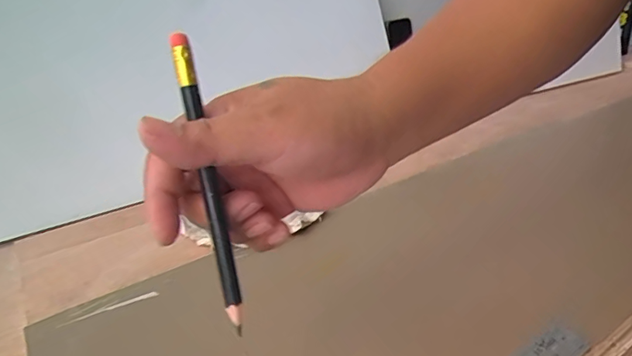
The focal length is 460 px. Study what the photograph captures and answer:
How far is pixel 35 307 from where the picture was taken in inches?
15.64

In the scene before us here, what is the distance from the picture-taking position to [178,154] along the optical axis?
0.665ft

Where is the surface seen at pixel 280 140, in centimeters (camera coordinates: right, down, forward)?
(-1.6, -1.7, 21.1)

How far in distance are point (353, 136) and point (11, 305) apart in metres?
0.372

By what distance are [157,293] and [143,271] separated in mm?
41

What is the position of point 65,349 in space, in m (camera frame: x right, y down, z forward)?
(-0.198, 0.136, 0.362)

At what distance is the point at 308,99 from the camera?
222 mm

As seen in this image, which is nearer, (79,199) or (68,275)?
(68,275)

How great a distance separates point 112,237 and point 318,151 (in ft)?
1.206

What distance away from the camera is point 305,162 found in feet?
0.726

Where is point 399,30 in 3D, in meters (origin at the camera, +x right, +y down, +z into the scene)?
(0.166, -0.290, 0.904)

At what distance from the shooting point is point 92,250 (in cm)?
48.0

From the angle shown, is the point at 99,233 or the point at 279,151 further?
the point at 99,233

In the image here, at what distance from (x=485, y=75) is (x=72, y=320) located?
365 mm

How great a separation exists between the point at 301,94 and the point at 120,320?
0.275 meters

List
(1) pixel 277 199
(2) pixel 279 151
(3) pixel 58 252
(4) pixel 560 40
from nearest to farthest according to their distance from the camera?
(2) pixel 279 151
(1) pixel 277 199
(4) pixel 560 40
(3) pixel 58 252

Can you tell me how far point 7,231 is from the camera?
0.514 meters

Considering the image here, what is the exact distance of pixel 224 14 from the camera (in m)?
0.412

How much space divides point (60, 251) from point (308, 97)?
38.9cm

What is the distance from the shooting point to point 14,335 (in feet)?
1.246

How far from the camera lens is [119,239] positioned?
49.8cm

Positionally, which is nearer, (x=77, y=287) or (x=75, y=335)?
(x=75, y=335)

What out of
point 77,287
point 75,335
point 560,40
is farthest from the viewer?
point 77,287
